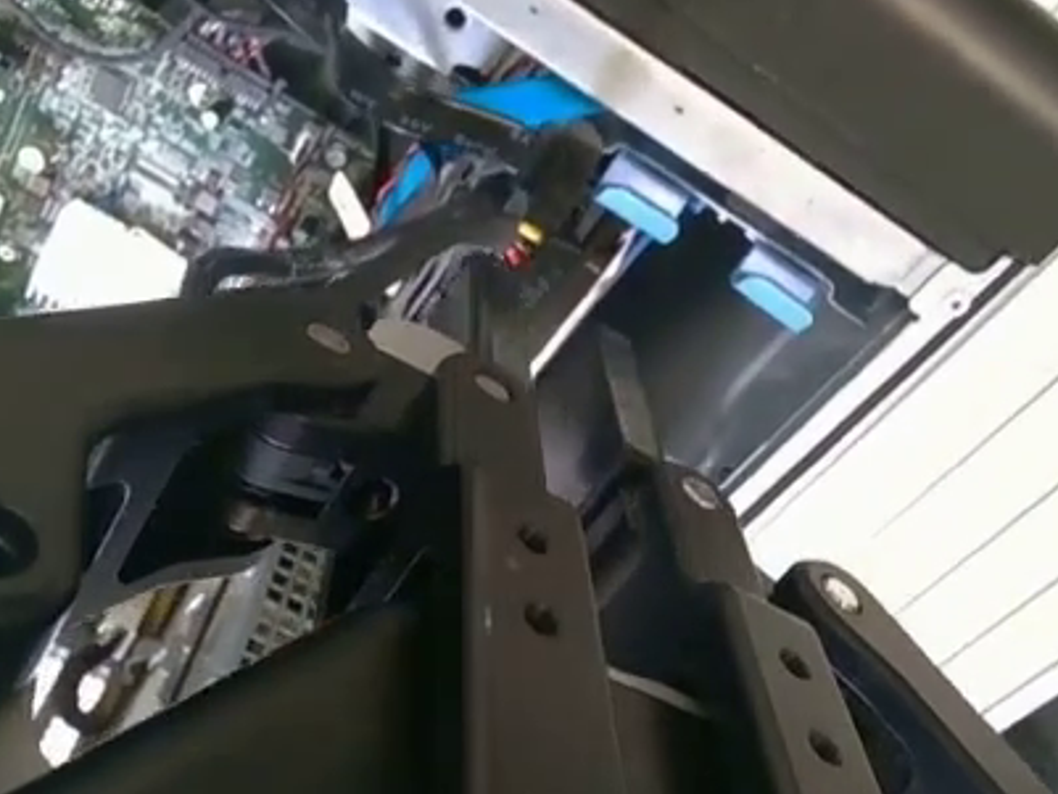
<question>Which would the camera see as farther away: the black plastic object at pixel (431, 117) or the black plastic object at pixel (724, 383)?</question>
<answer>black plastic object at pixel (724, 383)</answer>
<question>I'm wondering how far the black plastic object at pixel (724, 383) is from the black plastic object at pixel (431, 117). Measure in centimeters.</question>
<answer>12.0</answer>
